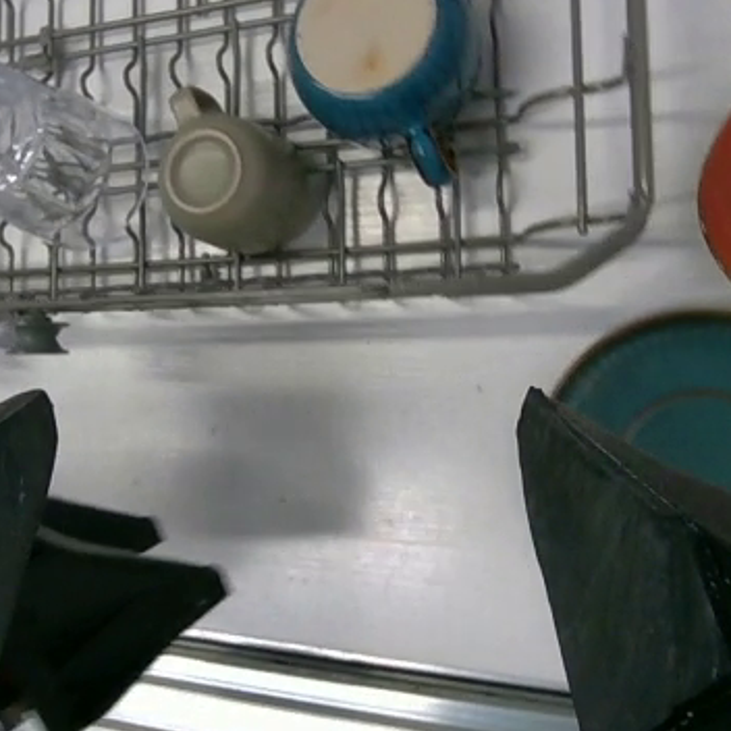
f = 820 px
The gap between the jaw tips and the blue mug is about 23.7 cm.
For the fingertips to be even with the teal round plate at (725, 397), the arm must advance 12.0 cm.
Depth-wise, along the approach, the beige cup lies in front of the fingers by 20.2 cm.
